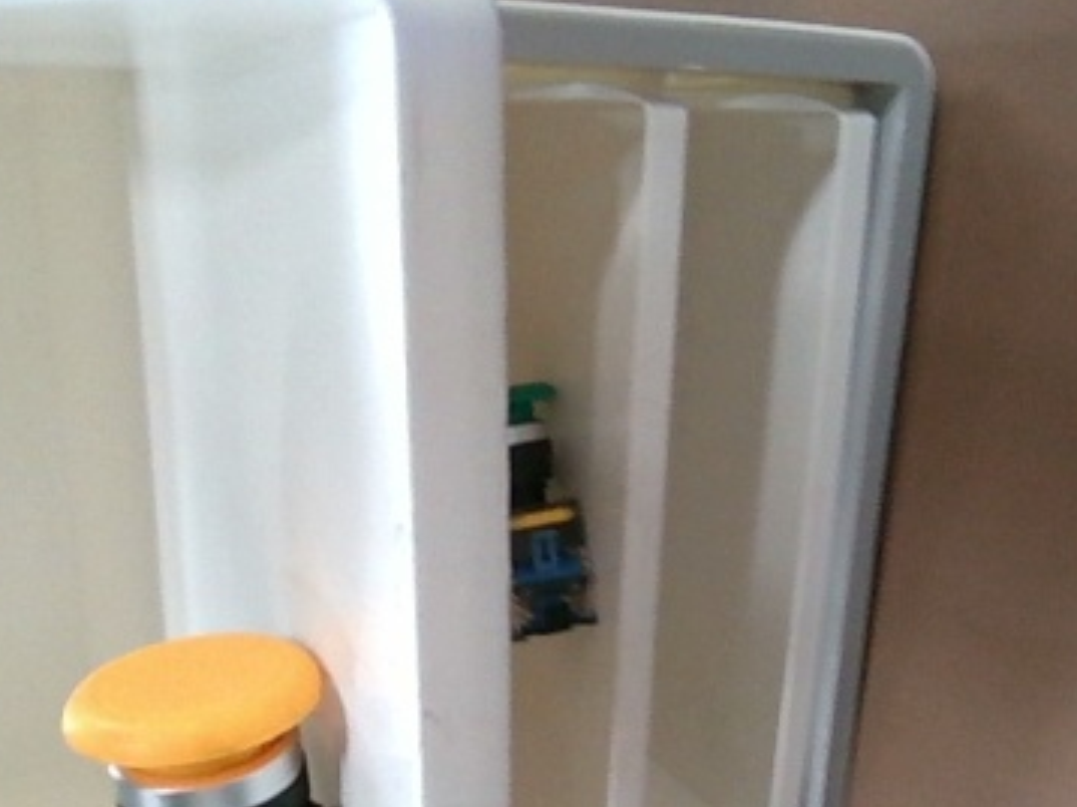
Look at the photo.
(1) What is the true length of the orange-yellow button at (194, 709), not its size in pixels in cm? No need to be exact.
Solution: 4
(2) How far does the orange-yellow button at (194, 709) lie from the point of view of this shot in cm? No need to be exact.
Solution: 20
